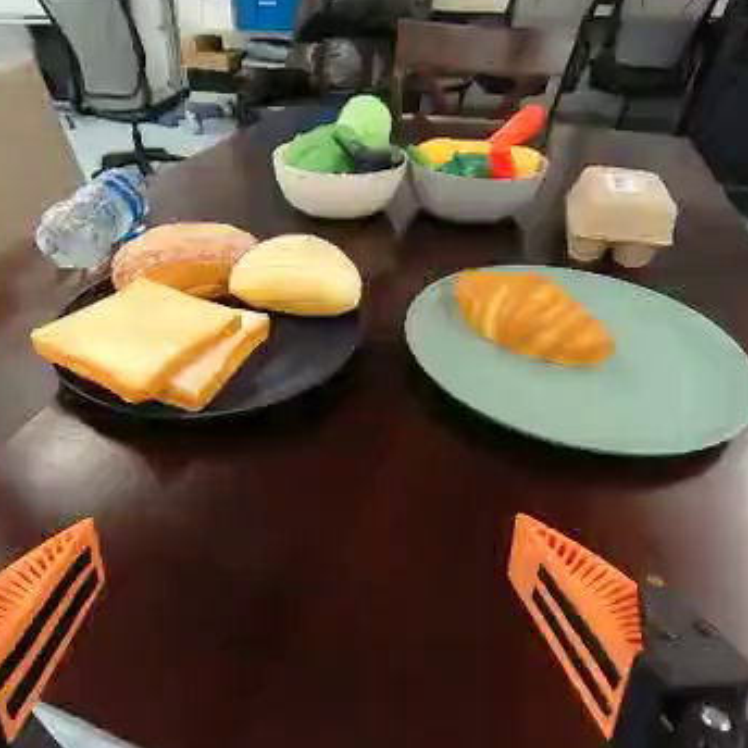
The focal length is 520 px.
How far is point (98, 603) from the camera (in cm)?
25.9
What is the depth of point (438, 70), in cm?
113.3
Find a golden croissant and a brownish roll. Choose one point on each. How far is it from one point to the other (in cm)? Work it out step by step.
Golden croissant: at (535, 318), depth ~ 40.5 cm
Brownish roll: at (181, 259), depth ~ 45.3 cm
Gap in the image plane ~ 29.5 cm
Depth gap = 45.3 - 40.5 = 4.8 cm
Straight-line distance = sqrt(gap in the image plane**2 + depth gap**2) = sqrt(29.5**2 + 4.8**2) = 29.9 cm
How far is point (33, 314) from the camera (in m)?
0.472
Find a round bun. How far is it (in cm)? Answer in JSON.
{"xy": [298, 277], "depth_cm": 43.0}
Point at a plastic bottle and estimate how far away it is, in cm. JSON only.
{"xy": [92, 218], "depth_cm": 52.6}
